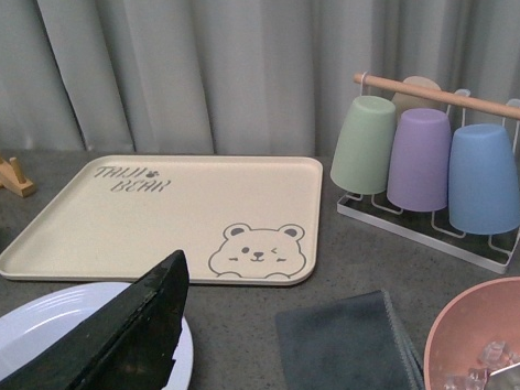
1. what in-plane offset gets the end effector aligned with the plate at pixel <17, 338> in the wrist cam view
29.7 cm to the left, 27.7 cm down
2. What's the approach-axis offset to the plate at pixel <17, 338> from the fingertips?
19.3 cm
